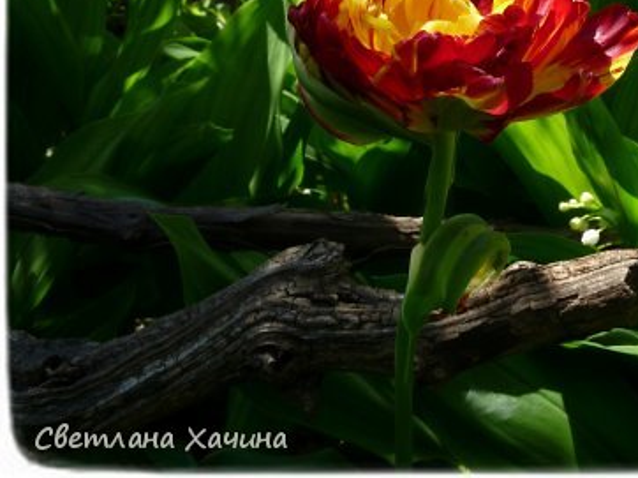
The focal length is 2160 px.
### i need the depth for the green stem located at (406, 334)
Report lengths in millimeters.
667

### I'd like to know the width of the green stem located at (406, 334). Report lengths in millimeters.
7

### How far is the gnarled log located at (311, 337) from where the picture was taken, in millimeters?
735

